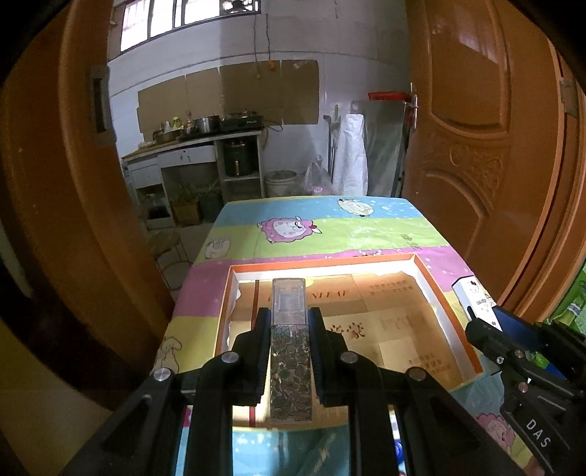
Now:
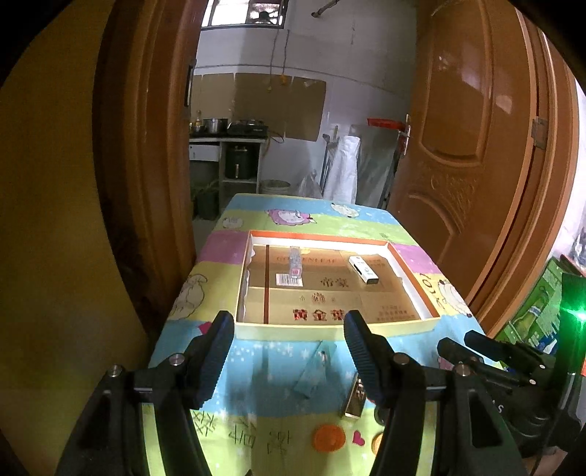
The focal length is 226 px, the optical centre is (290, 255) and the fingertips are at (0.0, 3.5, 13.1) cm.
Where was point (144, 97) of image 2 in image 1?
[19, 161]
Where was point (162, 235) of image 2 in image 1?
[107, 298]
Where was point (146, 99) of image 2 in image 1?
[21, 162]
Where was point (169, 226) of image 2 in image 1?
[116, 284]
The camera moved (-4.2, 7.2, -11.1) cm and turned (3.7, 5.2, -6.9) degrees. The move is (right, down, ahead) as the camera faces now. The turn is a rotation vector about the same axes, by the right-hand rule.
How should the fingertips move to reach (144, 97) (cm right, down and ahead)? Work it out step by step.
Match in image 1: (19, 161)
Lens distortion: too large to triangulate
Depth ≈ 15.3 cm
Right of the camera ≈ -15.3 cm
Down from the camera ≈ -16.5 cm
Offset = (right, down, depth) - fingertips = (-15.3, -16.5, 15.3) - (0.0, 3.5, 13.1) = (-15.3, -20.0, 2.2) cm
If I closed now, would that point be between the fingertips? no
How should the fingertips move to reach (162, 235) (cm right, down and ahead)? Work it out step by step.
Match in image 1: (107, 298)
Lens distortion: too large to triangulate
Depth ≈ 26.9 cm
Right of the camera ≈ -17.3 cm
Down from the camera ≈ -2.8 cm
Offset = (right, down, depth) - fingertips = (-17.3, -2.8, 26.9) - (0.0, 3.5, 13.1) = (-17.3, -6.3, 13.8) cm
If I closed now, would that point be between the fingertips? no
